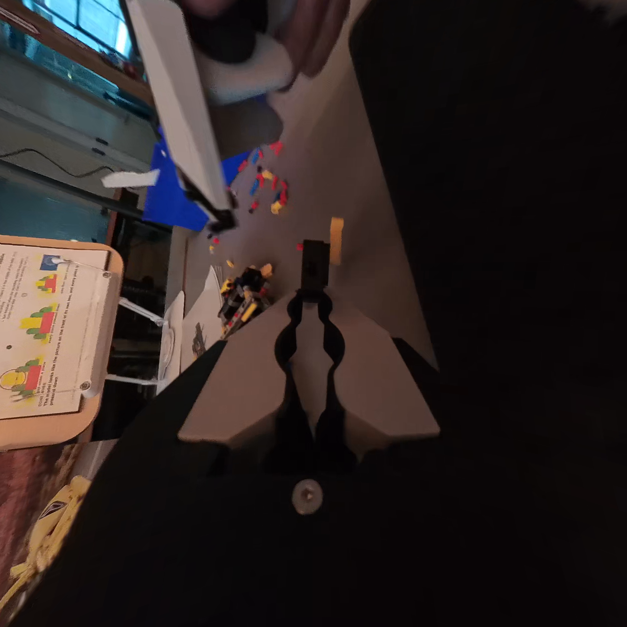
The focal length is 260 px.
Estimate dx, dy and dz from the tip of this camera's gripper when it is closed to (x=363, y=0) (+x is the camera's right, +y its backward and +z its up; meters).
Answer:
(0.047, -0.096, 0.282)

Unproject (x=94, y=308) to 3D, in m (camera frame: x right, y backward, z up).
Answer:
(-0.371, -0.446, 0.008)

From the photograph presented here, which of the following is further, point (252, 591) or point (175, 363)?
point (175, 363)

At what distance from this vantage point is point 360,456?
0.245 feet

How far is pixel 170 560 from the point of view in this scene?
4.2 centimetres

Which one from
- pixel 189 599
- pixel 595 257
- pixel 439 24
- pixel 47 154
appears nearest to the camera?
pixel 189 599

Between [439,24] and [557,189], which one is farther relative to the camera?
[439,24]

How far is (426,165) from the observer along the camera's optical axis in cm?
14.5

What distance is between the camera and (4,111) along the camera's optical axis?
11.029 feet

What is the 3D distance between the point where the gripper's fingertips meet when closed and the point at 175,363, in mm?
477

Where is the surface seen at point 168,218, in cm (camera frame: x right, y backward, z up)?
(-27.3, -49.8, 17.9)

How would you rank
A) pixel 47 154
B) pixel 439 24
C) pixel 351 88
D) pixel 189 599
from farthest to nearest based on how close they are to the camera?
pixel 47 154 → pixel 351 88 → pixel 439 24 → pixel 189 599

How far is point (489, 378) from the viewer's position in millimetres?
107

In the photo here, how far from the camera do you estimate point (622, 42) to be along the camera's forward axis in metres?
0.094

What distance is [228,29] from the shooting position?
0.102 meters

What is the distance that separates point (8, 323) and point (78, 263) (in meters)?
0.132

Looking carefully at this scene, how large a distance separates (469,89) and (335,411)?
17.0 centimetres

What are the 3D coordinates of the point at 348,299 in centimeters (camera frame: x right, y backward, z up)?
(2.7, -20.1, 1.1)

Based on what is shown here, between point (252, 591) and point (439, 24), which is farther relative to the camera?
point (439, 24)

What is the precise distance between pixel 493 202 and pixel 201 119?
0.403ft

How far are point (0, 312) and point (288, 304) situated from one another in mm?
560

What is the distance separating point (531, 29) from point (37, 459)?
1.968 ft

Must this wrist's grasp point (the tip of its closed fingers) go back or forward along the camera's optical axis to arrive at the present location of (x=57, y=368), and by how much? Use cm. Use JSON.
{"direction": "forward", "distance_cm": 25.1}

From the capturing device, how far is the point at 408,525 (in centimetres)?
4.6

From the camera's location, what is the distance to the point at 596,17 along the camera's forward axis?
0.101m

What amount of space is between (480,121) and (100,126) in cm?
602.8

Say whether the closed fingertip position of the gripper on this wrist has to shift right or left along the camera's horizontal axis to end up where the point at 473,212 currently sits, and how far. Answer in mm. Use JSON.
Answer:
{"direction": "right", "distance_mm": 74}
